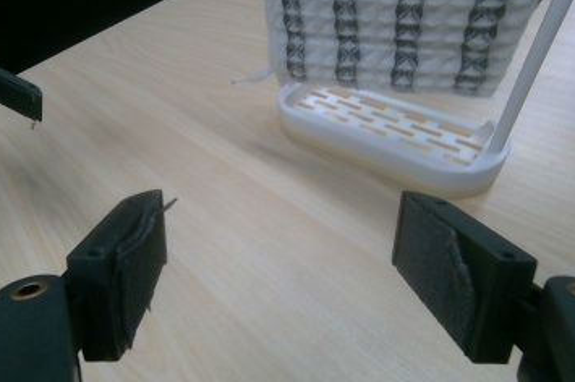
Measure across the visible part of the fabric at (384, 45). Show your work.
Actual size ≈ 13.4 cm
Edges: (269, 45), (515, 45)
Size in the image = 515 - 269 = 246 px
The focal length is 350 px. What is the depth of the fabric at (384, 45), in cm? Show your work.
Distance = focal length × actual size / size in the image = 350 × 13.4 / 246 = 19.1 cm
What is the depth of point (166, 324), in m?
0.20
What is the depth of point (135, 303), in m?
0.07
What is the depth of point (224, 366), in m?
0.18
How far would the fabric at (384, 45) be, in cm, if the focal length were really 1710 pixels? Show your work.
Distance = focal length × actual size / size in the image = 1710 × 13.4 / 246 = 93.1 cm
